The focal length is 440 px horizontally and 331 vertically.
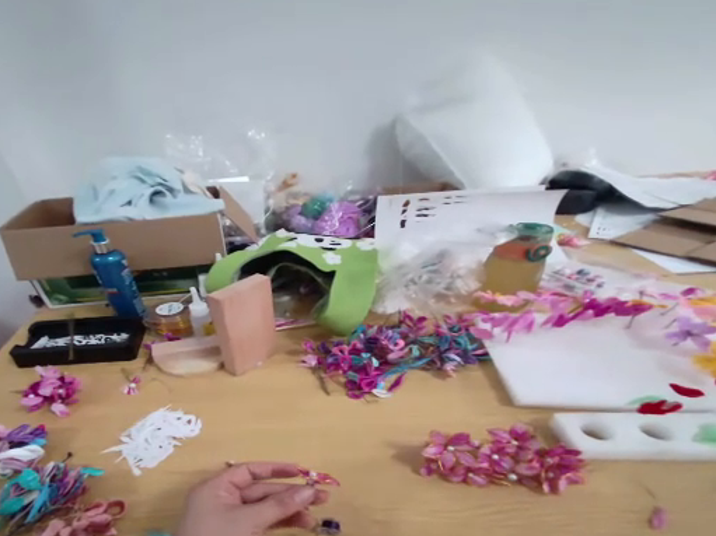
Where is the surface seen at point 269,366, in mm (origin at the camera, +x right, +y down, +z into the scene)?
(-110, 164, 527)

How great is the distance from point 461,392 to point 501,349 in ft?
0.326

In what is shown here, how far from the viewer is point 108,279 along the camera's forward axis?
58.0 centimetres

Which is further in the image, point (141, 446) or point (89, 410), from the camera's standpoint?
point (89, 410)

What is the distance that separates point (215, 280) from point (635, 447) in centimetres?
49.3

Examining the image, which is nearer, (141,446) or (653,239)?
(141,446)

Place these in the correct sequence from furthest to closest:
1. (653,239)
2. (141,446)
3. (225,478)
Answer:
(653,239), (141,446), (225,478)

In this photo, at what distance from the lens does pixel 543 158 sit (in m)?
1.227

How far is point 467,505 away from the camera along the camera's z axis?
14.14 inches

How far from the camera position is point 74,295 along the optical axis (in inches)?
26.21

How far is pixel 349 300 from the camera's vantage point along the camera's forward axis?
1.832 ft

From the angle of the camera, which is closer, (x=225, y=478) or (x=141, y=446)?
(x=225, y=478)

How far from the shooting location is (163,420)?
41.9cm

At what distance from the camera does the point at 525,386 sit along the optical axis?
499 millimetres

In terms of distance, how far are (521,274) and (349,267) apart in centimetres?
24.4

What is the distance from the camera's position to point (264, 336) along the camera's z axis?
1.716ft

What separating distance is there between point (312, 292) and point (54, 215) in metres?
0.488

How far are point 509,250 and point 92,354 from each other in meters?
0.595

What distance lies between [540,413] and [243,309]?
1.122 feet

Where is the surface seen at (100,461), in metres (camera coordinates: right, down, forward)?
(-0.253, 0.253, 0.362)

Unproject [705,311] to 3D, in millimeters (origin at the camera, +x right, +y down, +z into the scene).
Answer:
(405, 78, 622)

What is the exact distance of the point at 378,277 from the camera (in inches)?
24.14

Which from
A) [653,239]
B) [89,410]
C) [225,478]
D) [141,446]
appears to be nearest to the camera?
[225,478]
